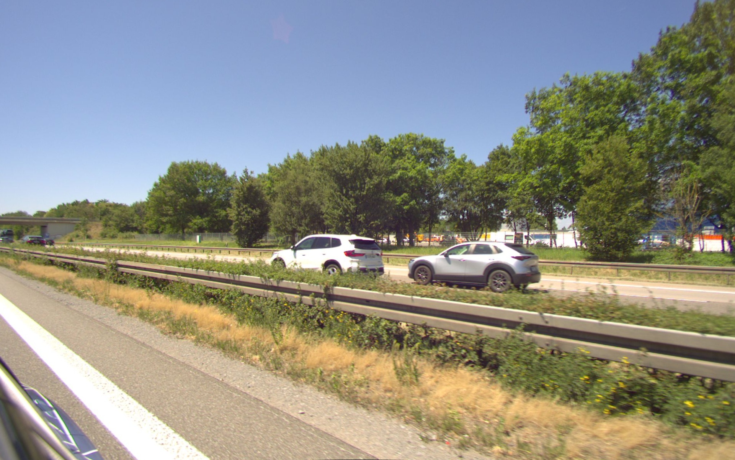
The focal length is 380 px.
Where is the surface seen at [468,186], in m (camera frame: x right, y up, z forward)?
(12.47, 4.73, 44.49)

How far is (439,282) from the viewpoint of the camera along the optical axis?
927 centimetres

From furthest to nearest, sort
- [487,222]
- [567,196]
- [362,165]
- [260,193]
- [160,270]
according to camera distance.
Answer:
[487,222] → [260,193] → [567,196] → [362,165] → [160,270]

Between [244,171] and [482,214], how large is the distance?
99.6 ft

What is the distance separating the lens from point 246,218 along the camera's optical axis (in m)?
44.6

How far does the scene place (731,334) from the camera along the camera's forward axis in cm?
257

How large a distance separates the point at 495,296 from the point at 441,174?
130 ft

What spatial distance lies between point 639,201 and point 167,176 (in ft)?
257

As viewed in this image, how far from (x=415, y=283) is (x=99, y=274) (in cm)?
987

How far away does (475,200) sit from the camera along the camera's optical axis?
5188cm

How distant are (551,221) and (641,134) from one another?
659 inches

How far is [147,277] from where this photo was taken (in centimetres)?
978

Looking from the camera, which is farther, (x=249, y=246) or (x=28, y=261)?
(x=249, y=246)

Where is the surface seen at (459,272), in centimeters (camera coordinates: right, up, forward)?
(243, -105, 947)

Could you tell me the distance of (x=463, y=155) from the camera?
43998 millimetres

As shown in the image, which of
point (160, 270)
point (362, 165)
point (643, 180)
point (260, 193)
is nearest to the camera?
point (160, 270)

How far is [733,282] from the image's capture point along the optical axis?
15819mm

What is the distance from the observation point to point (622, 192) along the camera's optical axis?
70.4 ft

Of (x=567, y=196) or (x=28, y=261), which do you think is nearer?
(x=28, y=261)

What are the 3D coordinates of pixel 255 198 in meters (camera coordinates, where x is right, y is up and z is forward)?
(-12.47, 3.45, 44.91)

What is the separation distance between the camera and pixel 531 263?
10.7 metres

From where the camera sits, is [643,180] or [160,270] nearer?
[160,270]

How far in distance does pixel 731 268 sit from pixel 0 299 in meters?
24.5
